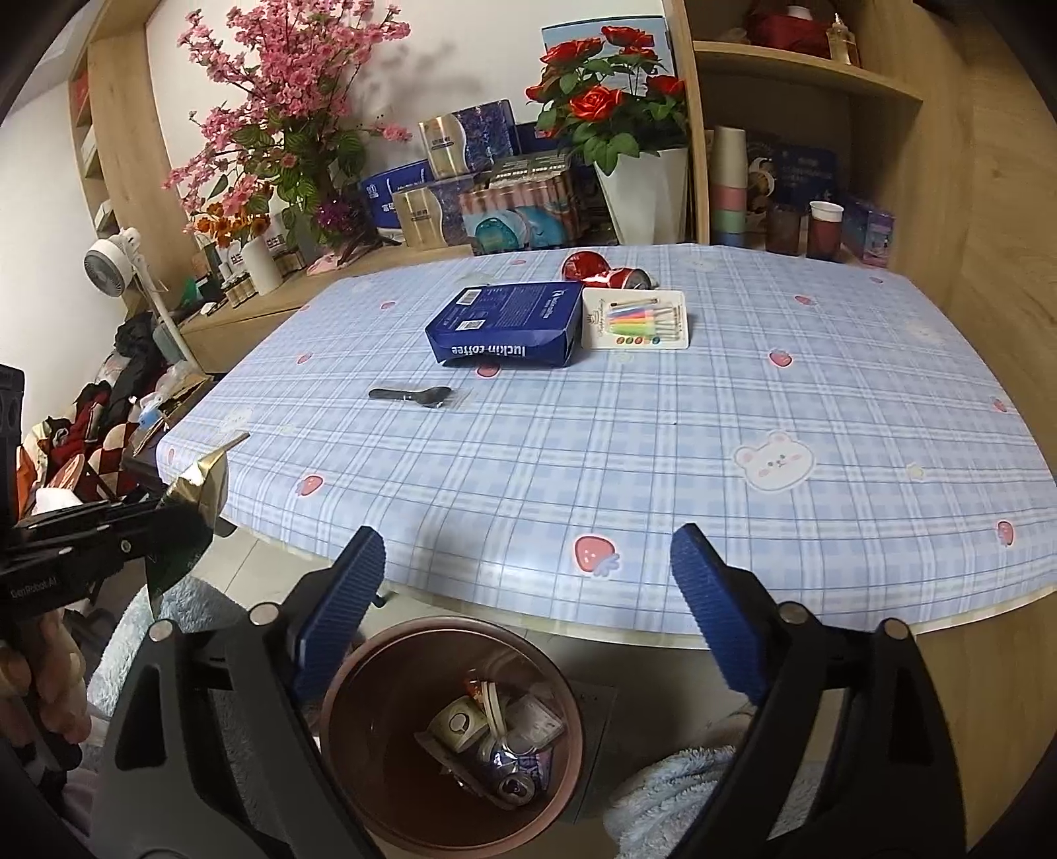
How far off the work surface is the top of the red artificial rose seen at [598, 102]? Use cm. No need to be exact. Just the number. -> 27
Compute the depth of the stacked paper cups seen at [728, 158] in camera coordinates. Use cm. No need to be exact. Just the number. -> 50
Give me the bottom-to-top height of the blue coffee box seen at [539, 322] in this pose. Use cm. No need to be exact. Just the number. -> 4
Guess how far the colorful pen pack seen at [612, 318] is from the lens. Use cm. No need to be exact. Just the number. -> 40
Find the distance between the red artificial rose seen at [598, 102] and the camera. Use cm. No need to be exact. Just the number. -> 43
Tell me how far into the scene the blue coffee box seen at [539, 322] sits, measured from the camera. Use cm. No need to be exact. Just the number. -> 38
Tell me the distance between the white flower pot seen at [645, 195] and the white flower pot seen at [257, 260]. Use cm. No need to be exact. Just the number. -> 118
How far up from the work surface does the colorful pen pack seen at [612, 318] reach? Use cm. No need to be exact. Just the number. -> 4
